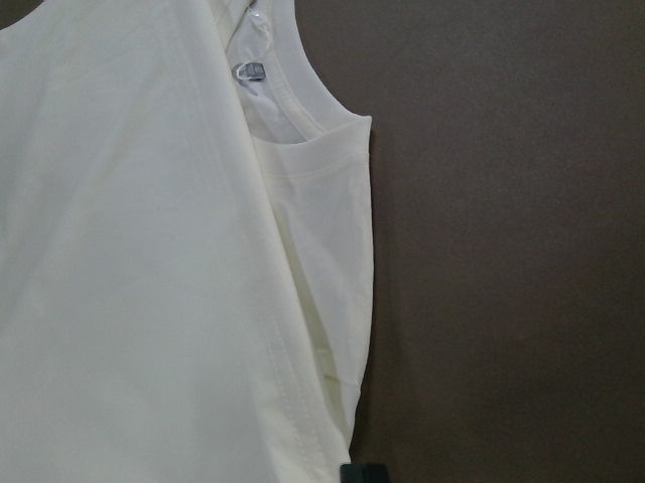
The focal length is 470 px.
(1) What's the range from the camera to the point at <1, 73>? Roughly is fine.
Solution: Approximately 45 cm
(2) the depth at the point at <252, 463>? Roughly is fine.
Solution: Approximately 20 cm
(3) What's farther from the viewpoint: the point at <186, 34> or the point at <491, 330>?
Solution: The point at <186, 34>
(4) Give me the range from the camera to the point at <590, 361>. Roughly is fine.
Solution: Approximately 17 cm
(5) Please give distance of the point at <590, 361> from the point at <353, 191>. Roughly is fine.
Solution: Approximately 12 cm
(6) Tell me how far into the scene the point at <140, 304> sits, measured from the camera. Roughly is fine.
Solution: Approximately 26 cm
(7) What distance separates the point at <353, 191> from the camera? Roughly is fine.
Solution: Approximately 23 cm
